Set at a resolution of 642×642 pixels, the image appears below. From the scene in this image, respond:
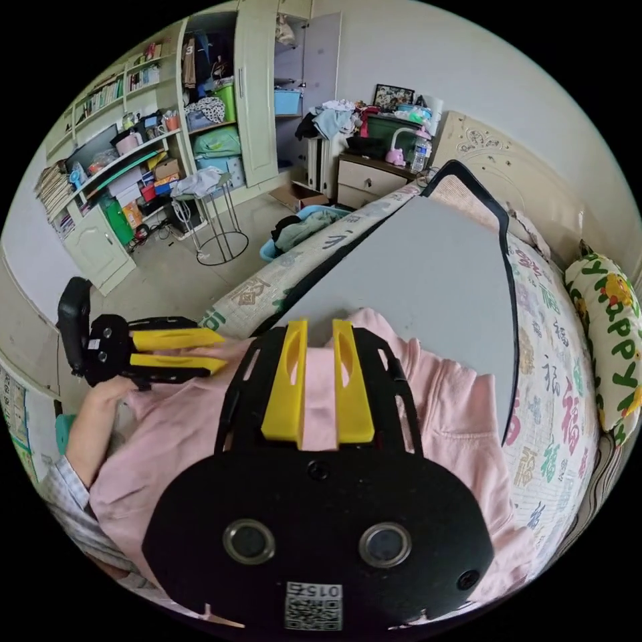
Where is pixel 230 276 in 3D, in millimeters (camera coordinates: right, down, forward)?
(-568, -306, 1108)

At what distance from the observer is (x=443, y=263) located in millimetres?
436

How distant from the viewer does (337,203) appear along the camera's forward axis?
140.7cm

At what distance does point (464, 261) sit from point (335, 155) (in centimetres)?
135.8

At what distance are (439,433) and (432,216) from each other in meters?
0.765

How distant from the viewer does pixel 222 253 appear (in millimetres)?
1228

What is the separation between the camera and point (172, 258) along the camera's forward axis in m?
1.218

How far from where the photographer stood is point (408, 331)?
0.316m

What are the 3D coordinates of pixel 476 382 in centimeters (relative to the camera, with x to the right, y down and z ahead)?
(26.4, 9.7, 24.4)

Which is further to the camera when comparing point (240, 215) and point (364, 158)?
point (240, 215)

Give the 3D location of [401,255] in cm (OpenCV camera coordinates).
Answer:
(21.0, -17.6, 43.7)

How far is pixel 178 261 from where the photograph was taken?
1.192 m

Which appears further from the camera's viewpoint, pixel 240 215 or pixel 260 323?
pixel 240 215

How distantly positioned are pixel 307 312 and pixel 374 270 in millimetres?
186

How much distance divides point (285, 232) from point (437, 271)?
64.8 cm

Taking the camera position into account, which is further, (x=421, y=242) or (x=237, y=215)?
(x=237, y=215)

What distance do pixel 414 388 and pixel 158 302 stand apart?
145.6 centimetres

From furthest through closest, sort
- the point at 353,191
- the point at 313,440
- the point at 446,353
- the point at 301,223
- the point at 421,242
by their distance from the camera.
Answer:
the point at 353,191 → the point at 301,223 → the point at 421,242 → the point at 446,353 → the point at 313,440

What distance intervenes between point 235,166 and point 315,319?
6.631 feet

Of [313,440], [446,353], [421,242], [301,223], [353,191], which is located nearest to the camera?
[313,440]

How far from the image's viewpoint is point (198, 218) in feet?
4.496

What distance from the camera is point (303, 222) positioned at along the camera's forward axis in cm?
80.3

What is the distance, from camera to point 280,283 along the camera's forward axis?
0.396 metres
